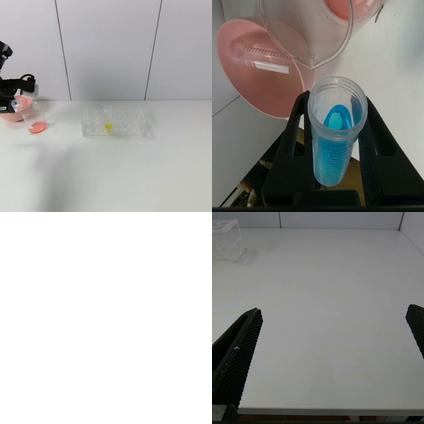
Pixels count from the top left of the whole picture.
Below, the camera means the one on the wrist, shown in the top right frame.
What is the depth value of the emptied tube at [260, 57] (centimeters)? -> Measured from the camera, the emptied tube at [260, 57] is 27.3 centimeters away.
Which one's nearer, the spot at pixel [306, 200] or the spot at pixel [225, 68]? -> Comparing the spot at pixel [306, 200] with the spot at pixel [225, 68], the nearer to the camera is the spot at pixel [306, 200].
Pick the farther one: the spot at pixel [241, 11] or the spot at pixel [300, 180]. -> Looking at the spot at pixel [241, 11] and the spot at pixel [300, 180], the one further back is the spot at pixel [241, 11].
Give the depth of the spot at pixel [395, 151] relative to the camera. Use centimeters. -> The distance from the camera to the spot at pixel [395, 151] is 7.9 centimeters.
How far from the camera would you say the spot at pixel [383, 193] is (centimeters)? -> The distance from the camera to the spot at pixel [383, 193] is 6.4 centimeters.
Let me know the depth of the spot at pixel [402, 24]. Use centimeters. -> In camera coordinates, the spot at pixel [402, 24] has a depth of 20.6 centimeters.
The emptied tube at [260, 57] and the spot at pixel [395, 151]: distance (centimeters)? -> The segment joining the emptied tube at [260, 57] and the spot at pixel [395, 151] has a length of 24.3 centimeters.
